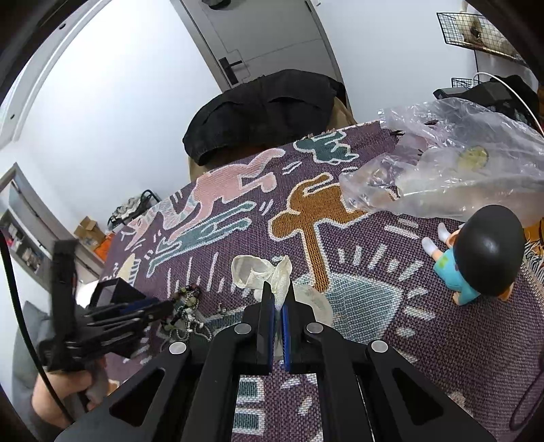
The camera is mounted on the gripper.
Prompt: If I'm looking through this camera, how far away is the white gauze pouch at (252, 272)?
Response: 13.2 centimetres or so.

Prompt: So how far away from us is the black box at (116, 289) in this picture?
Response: 23.9 centimetres or so.

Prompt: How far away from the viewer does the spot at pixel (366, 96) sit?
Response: Roughly 105.2 centimetres.

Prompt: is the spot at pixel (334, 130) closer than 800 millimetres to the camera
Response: Yes.

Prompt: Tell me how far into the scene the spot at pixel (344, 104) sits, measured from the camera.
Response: 54.8 centimetres or so.

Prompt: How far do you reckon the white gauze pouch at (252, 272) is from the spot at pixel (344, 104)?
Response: I get 64.7 centimetres.

